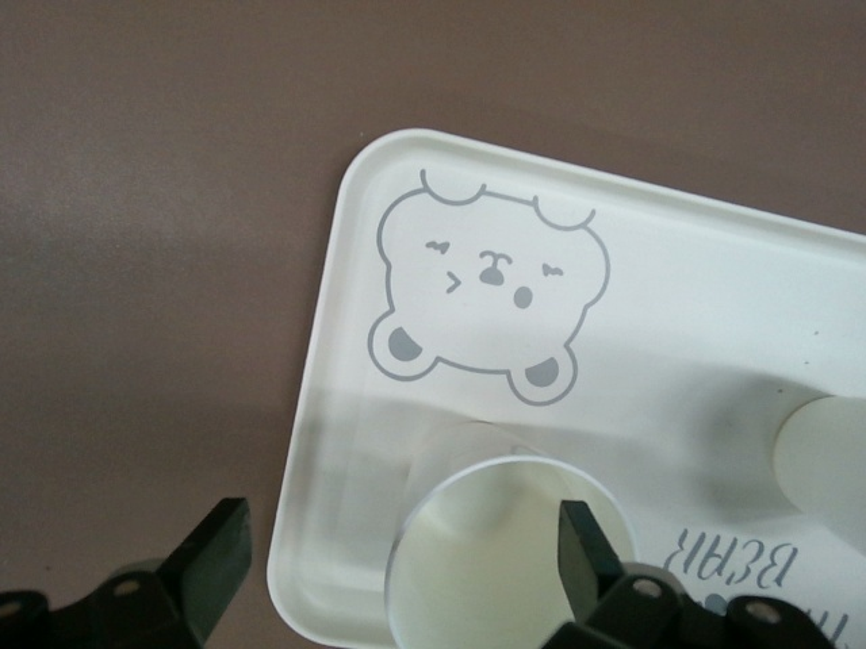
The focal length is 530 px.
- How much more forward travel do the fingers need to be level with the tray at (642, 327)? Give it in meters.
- 0.077 meters
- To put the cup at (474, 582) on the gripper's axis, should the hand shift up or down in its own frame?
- down
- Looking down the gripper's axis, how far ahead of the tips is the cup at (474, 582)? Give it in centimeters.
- 3.7 centimeters
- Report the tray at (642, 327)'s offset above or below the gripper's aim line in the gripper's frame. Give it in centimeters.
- up 5.7 centimeters
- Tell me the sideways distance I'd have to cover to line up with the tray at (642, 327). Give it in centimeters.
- right 10.2 centimeters
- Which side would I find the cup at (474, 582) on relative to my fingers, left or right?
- right
